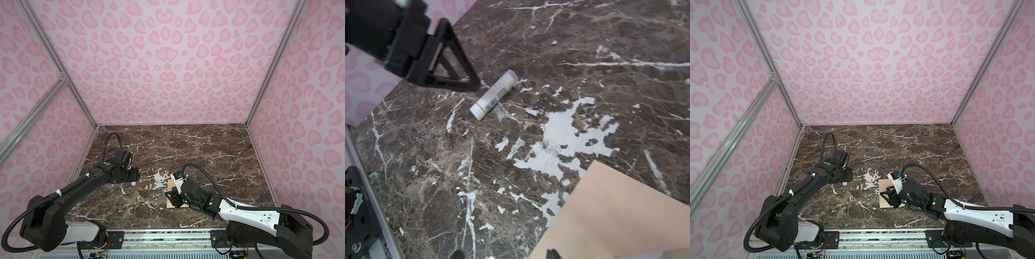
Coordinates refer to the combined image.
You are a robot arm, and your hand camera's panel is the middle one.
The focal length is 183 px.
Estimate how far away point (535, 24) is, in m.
0.395
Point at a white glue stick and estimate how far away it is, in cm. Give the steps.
Pixel: (494, 95)
Opposite edges: (474, 116), (515, 73)
Span in pixels = √((515 − 474)² + (116 − 73)²) = 59 px
Real span ≈ 9.9 cm
Distance = focal length × real span / span in pixels = 183 × 9.9 / 59 = 30.7 cm
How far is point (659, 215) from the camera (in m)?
0.168
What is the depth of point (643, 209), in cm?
17.4
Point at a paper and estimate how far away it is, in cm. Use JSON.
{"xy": [625, 221], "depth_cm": 17.7}
